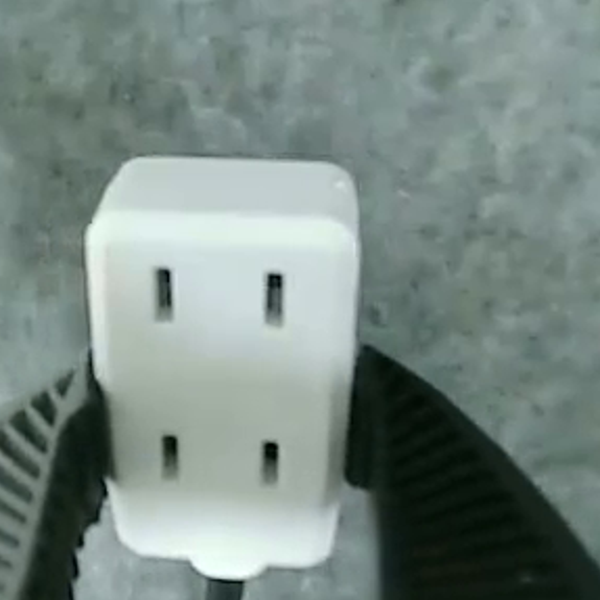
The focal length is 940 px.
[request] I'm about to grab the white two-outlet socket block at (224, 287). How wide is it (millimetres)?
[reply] My estimate is 31 millimetres.
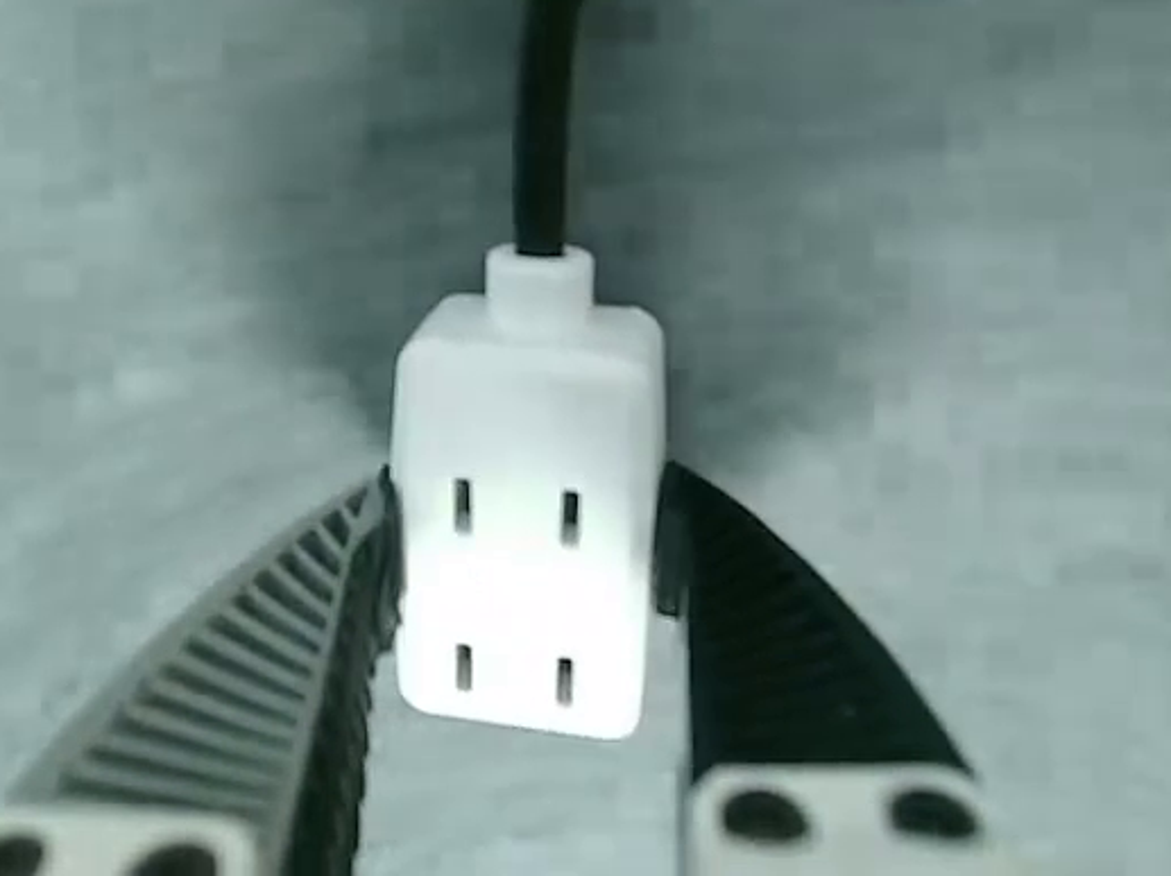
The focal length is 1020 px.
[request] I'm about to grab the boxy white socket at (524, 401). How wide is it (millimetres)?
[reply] My estimate is 31 millimetres.
